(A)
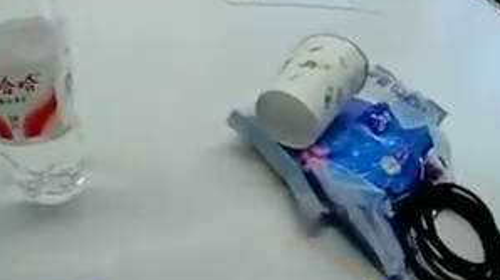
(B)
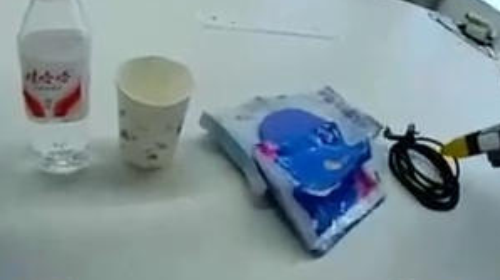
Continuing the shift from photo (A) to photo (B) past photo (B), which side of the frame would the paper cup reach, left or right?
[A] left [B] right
[A]

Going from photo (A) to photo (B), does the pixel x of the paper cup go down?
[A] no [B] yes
[B]

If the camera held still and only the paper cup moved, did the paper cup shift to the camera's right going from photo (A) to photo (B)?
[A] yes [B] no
[B]

